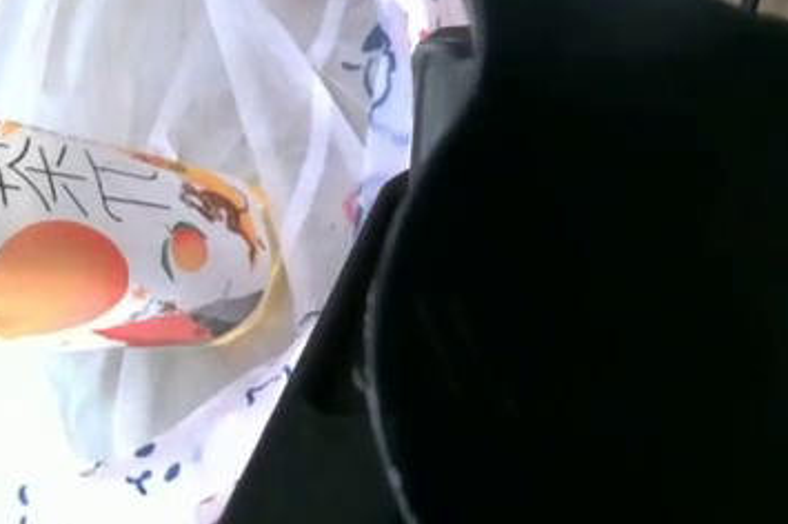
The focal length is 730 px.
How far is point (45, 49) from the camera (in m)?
0.300
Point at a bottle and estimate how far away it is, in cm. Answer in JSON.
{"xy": [92, 245], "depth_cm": 20.9}
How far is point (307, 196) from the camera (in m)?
0.273
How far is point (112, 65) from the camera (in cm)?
31.7
